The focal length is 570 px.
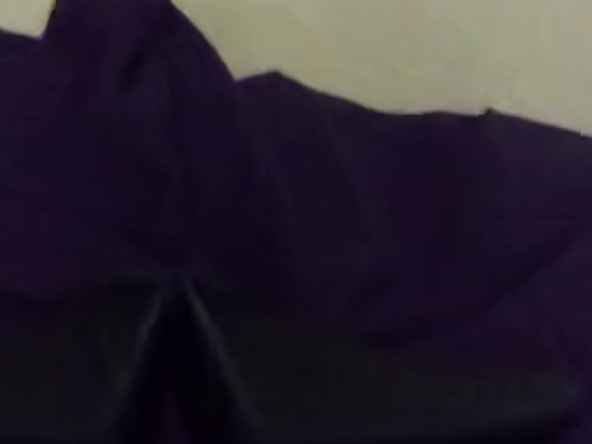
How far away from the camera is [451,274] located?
0.774 ft

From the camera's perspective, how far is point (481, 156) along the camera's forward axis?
0.247m

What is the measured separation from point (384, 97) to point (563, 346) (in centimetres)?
15.5

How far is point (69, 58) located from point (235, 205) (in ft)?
0.263

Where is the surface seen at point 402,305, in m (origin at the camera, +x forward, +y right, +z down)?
(0.221, 0.043, 0.033)

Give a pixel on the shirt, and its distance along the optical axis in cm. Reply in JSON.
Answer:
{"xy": [410, 222], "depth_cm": 23.1}

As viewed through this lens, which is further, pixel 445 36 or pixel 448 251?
pixel 445 36

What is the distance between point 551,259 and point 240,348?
0.239 m

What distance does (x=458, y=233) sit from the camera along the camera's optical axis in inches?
9.40

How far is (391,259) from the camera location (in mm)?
222

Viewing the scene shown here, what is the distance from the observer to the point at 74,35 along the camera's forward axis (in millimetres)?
185

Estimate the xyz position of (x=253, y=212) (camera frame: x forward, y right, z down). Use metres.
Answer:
(0.205, -0.015, -0.004)

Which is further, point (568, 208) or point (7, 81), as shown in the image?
point (568, 208)

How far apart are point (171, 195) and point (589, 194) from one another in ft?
0.731

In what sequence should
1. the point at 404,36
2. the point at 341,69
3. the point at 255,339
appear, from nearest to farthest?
the point at 255,339 → the point at 341,69 → the point at 404,36

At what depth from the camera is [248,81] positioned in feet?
0.708

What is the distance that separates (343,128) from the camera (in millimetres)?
229

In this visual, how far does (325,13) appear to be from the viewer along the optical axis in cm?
24.6
